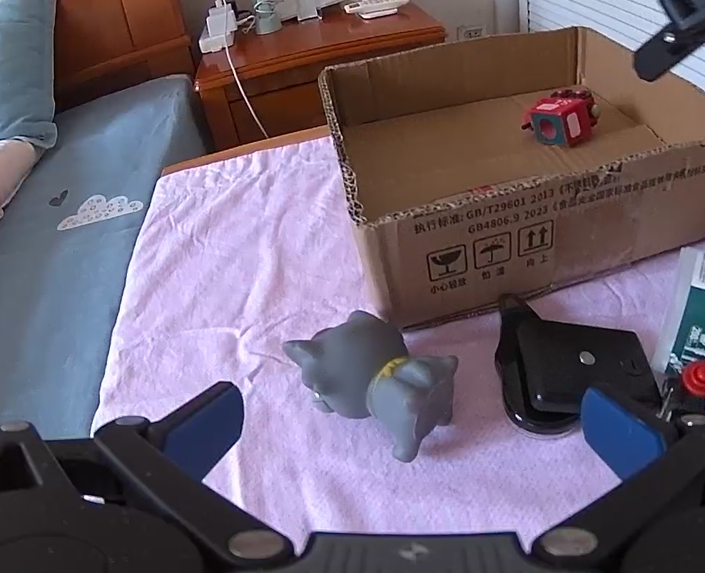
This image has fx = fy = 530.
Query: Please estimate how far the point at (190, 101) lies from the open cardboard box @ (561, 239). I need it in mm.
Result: 846
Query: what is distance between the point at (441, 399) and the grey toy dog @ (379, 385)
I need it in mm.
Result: 27
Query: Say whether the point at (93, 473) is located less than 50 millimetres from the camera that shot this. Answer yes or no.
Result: no
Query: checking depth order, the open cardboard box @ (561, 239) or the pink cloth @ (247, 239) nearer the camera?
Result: open cardboard box
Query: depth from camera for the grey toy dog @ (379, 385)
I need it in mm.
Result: 221
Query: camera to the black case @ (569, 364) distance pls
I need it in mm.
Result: 224
